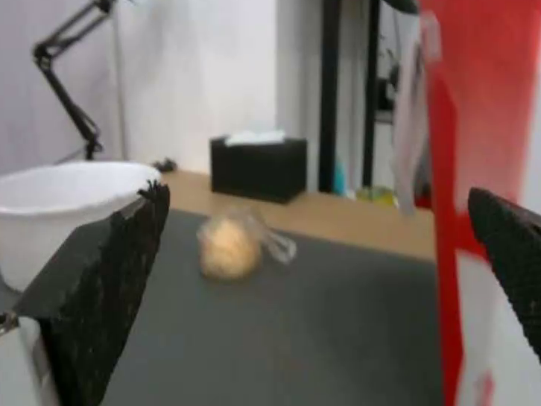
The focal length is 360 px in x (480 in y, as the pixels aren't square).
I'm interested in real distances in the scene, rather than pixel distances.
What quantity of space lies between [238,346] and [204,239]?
5.82 inches

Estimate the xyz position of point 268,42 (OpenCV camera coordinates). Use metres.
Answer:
(-0.002, -0.298, 0.888)

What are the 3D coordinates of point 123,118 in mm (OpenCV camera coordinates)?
(-456, -198, 1154)

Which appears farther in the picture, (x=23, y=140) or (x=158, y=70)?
(x=23, y=140)

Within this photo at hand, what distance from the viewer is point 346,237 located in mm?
629

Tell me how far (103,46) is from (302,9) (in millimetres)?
599

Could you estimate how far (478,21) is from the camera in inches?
7.77

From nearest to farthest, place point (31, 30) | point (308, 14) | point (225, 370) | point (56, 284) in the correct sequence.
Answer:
1. point (56, 284)
2. point (225, 370)
3. point (308, 14)
4. point (31, 30)

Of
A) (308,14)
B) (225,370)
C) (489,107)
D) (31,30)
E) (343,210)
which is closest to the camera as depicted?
(489,107)

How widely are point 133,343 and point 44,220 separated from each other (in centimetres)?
15.9

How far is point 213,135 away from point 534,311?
961 millimetres

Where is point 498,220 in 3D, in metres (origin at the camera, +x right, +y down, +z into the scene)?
(0.071, 0.004, 0.107)

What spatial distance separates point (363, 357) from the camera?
36.9cm

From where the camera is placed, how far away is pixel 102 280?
0.302 feet

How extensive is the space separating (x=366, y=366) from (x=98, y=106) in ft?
3.516

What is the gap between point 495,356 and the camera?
19.9cm

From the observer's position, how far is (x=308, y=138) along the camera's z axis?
1.097 meters

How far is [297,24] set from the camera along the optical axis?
969mm

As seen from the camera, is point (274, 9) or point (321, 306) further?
point (274, 9)

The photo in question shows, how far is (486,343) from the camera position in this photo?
0.202 meters

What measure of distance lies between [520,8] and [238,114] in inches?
32.18

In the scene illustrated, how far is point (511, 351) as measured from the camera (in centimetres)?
19.4

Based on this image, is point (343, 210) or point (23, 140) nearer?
point (343, 210)
